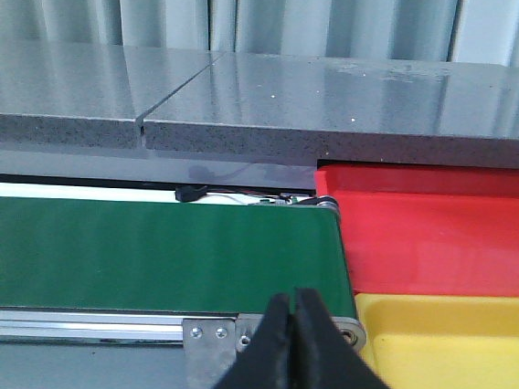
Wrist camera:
For a grab at the centre of this view, which way would the grab be too far relative to the red tray at [427, 230], right or left? left
In a 1x2 grid whose cells are indexed by increasing x, which cell contains the yellow tray at [494, 365], column 0 or column 1? column 1
